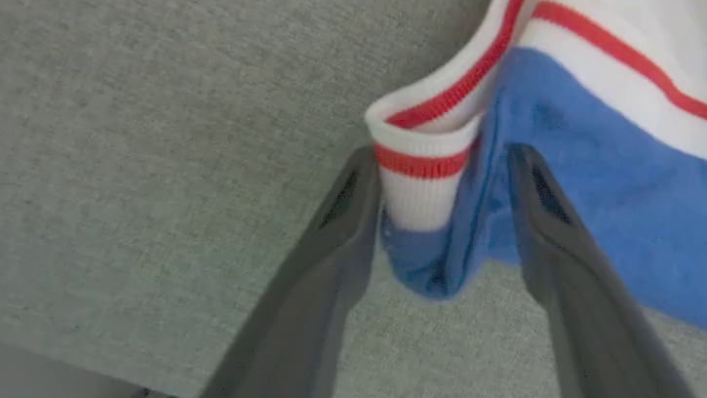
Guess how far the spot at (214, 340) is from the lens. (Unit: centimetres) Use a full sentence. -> From the lens, the spot at (214, 340) is about 13.7 cm away.
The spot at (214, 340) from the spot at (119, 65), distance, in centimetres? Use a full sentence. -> Between the spot at (214, 340) and the spot at (119, 65), the distance is 7.4 cm.
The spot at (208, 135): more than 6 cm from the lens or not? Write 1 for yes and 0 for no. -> 1
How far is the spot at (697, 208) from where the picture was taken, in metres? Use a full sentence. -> The camera sees the spot at (697, 208) at a depth of 0.129 m.
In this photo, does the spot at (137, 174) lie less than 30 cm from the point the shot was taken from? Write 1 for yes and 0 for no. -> 1
